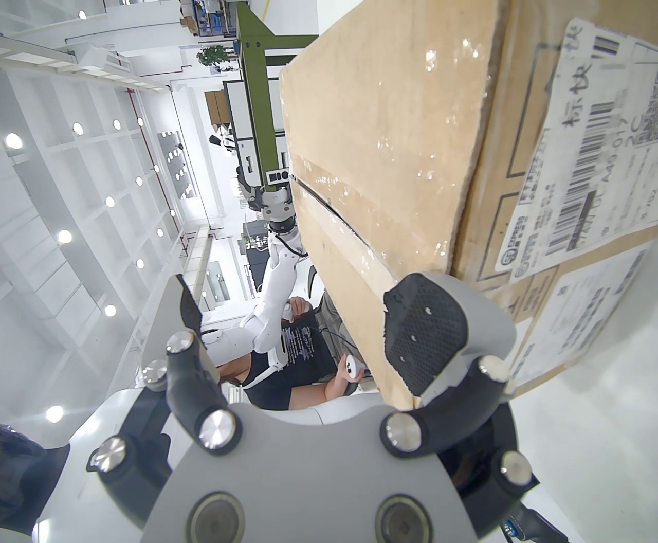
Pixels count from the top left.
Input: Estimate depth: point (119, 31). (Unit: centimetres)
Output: 451.2 cm
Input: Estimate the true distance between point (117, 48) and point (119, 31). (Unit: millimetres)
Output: 328 mm
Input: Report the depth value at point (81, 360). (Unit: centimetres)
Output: 369.4 cm
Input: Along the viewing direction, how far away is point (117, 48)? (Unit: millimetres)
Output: 4657 mm
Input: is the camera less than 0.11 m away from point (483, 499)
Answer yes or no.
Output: yes
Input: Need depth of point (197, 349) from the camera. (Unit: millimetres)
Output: 77 mm
